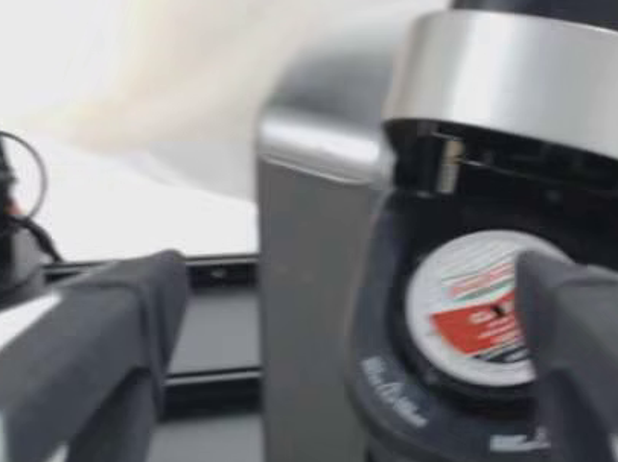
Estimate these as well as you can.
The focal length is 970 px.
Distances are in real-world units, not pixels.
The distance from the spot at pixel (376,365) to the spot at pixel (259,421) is 387mm.
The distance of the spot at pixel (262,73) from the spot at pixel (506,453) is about 667mm.
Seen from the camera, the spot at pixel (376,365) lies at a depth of 283mm.
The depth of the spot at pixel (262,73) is 890mm.
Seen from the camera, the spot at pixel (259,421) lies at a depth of 656mm.
